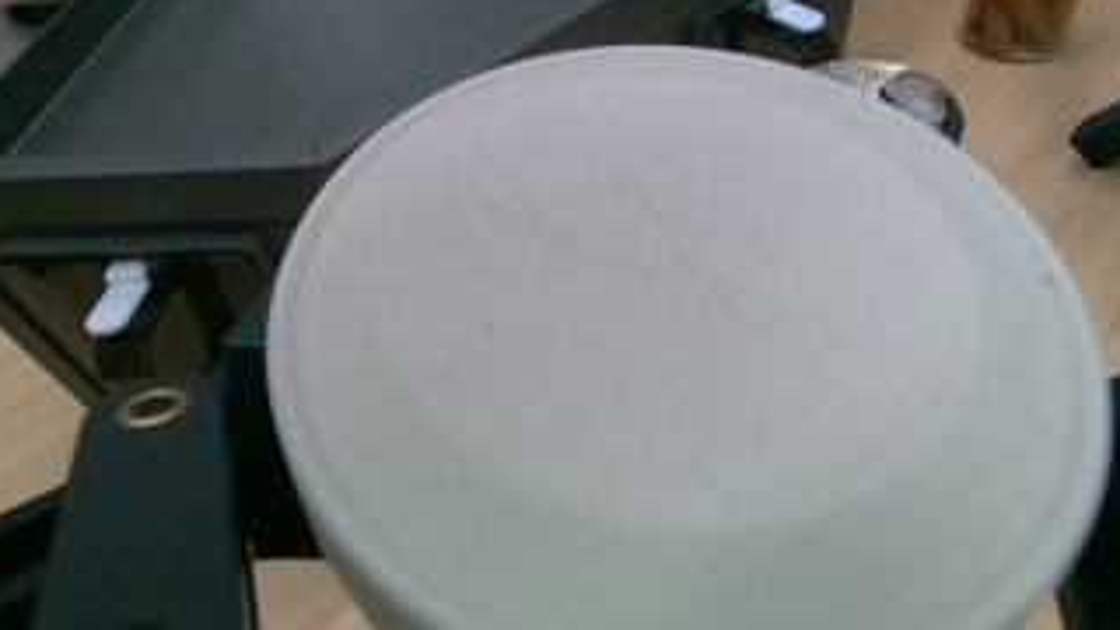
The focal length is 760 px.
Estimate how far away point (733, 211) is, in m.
0.080
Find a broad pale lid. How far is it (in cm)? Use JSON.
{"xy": [687, 351], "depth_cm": 6.9}
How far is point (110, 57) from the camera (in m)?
0.318
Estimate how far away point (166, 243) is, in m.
0.215
